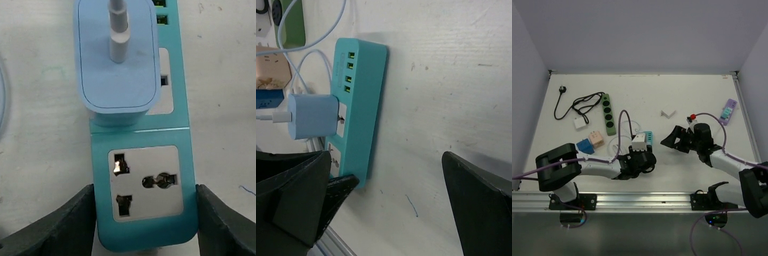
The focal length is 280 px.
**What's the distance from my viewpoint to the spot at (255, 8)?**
196mm

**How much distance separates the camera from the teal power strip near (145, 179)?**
129mm

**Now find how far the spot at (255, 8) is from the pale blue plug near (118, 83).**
154mm

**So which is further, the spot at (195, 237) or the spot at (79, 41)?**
the spot at (195, 237)

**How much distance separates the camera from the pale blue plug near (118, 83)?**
101mm

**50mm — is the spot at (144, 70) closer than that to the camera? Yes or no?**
no

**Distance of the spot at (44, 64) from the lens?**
165mm

